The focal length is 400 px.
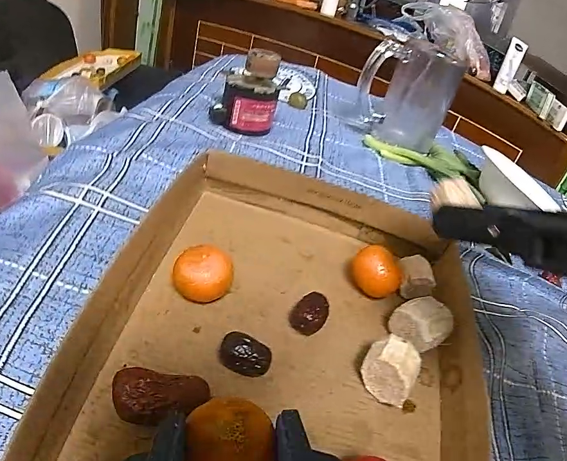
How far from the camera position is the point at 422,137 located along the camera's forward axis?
47.1 cm

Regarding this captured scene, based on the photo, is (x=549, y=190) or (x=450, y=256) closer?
(x=450, y=256)

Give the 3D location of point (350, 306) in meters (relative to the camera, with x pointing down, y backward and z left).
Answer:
(0.048, -0.253, -0.044)

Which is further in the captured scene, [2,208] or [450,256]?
[2,208]

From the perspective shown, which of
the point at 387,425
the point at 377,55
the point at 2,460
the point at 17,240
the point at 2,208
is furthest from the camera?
the point at 2,208

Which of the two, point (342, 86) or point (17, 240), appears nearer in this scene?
point (17, 240)

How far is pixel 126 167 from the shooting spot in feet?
0.986

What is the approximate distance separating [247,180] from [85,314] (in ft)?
0.555

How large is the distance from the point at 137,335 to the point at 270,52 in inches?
12.18

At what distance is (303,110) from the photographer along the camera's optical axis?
0.509m

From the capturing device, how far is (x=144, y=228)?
21.5 cm

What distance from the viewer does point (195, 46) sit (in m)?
1.129

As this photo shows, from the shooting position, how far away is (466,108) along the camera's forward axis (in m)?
0.925

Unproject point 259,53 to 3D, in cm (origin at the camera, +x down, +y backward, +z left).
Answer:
(-17.9, -36.7, 1.8)

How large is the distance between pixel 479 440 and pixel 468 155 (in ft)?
1.661

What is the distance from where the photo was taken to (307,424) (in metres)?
0.179

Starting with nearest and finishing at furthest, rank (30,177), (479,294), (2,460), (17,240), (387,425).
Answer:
(2,460), (387,425), (17,240), (479,294), (30,177)

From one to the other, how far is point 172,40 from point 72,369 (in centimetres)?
125.2

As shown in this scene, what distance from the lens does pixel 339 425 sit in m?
0.183

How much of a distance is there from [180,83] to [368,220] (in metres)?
0.318

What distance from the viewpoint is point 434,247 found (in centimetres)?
30.0

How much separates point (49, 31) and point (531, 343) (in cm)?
131.2

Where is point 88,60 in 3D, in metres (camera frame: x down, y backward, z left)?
(-0.553, -1.026, 0.558)
